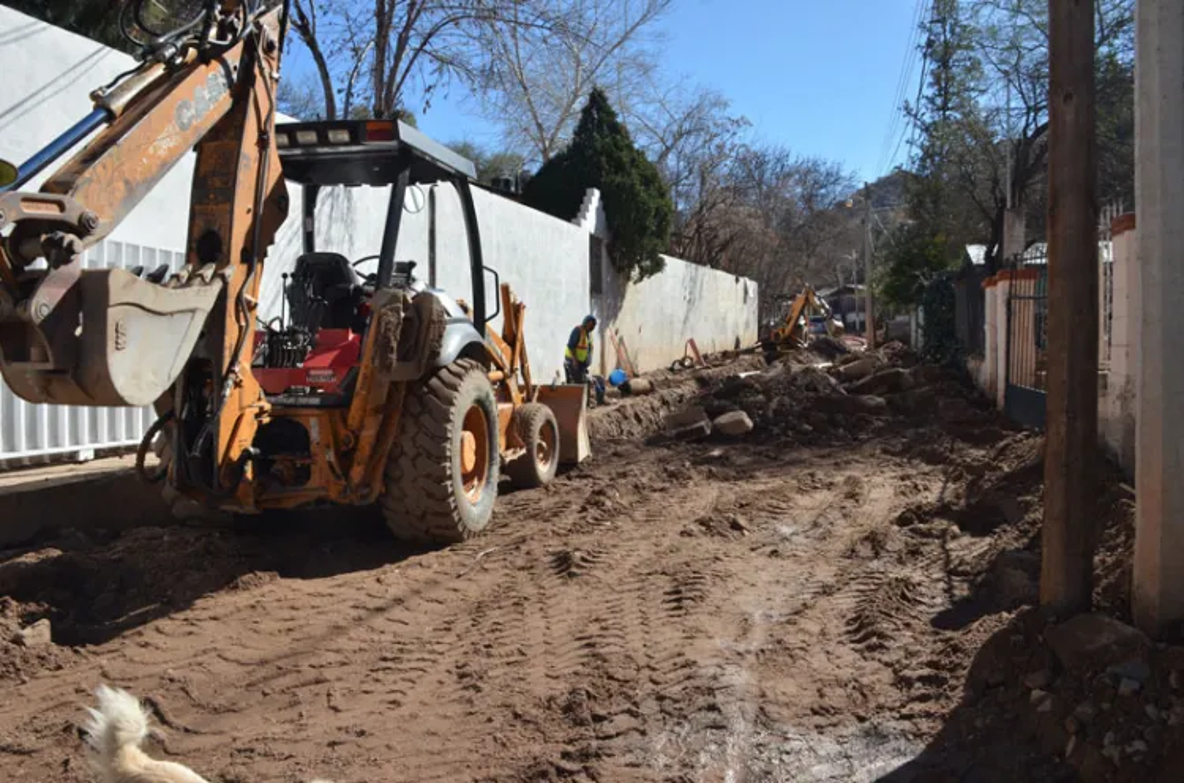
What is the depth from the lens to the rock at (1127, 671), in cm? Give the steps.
Edges: (1112, 665), (1148, 676)
True size across the line of sight ≈ 13.4 cm
Apparent size = √((1148 - 1112)² + (676 - 665)²) = 38 px
Focal length ≈ 980 px
Distance = focal length · true size / apparent size = 980 · 13.4 / 38 = 345.6 cm
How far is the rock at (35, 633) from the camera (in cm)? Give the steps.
Edges: (16, 633), (51, 633)
True size across the line of sight ≈ 16.6 cm
Apparent size = 51 - 16 = 35 px
Distance = focal length · true size / apparent size = 980 · 16.6 / 35 = 464.8 cm
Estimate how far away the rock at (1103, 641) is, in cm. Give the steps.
Edges: (1055, 656), (1142, 632)
True size across the line of sight ≈ 33.1 cm
Apparent size = √((1142 - 1055)² + (656 - 632)²) = 90 px
Distance = focal length · true size / apparent size = 980 · 33.1 / 90 = 360.4 cm
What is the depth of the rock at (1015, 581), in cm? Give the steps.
Edges: (1015, 549), (1015, 607)
True size across the line of sight ≈ 30.2 cm
Apparent size = 607 - 549 = 58 px
Distance = focal length · true size / apparent size = 980 · 30.2 / 58 = 510.3 cm
